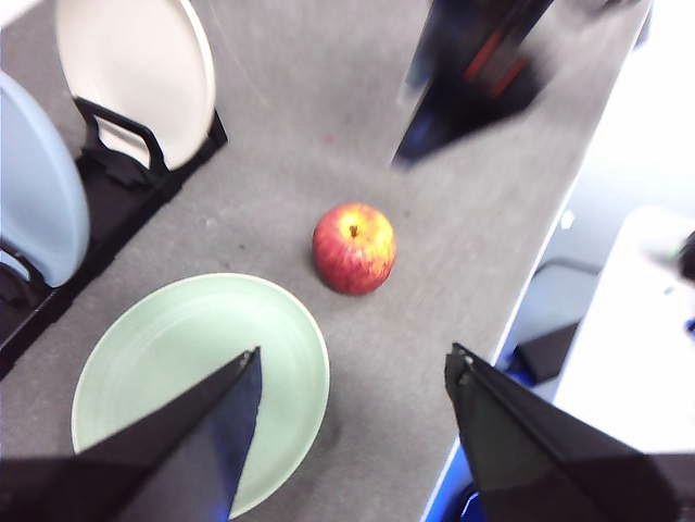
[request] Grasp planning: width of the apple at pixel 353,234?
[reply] 6.9 cm
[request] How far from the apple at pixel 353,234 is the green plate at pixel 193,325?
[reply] 16.5 cm
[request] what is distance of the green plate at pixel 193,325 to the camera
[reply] 43.7 cm
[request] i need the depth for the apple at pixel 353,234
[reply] 40.7 cm
